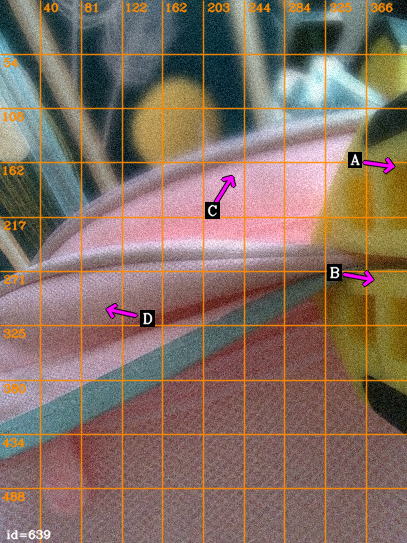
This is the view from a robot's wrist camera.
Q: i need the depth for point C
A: 0.111 m
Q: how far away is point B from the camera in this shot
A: 0.062 m
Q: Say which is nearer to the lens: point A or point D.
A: Point A
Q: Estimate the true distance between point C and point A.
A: 0.059 m
